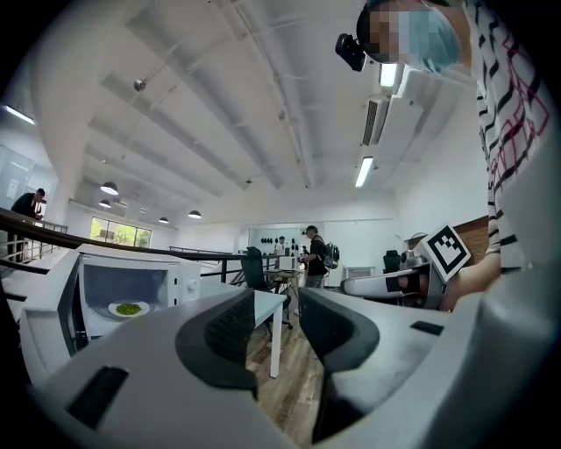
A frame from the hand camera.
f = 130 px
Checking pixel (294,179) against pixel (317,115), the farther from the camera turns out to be pixel (294,179).
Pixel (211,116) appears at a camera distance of 2.14 metres.
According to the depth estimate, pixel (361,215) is 4.21 metres from the camera.
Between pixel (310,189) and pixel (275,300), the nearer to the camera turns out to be pixel (275,300).
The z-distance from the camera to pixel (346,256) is 4.11 metres.
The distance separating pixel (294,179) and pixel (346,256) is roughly 3.23 metres.
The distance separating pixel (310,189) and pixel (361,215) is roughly 2.10 metres.
